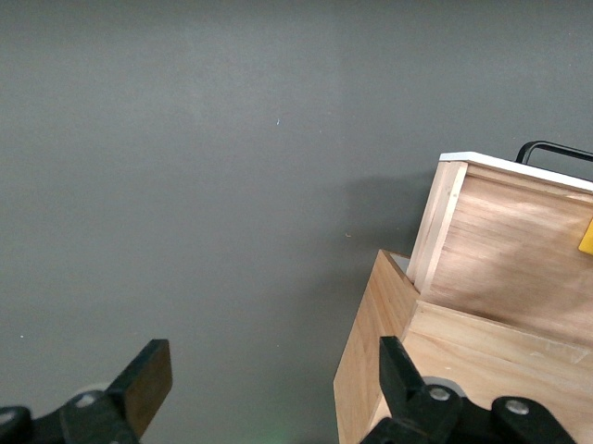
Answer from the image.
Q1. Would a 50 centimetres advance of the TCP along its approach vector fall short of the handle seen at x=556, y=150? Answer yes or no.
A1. no

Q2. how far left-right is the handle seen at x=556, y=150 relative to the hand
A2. 0.295 metres to the right

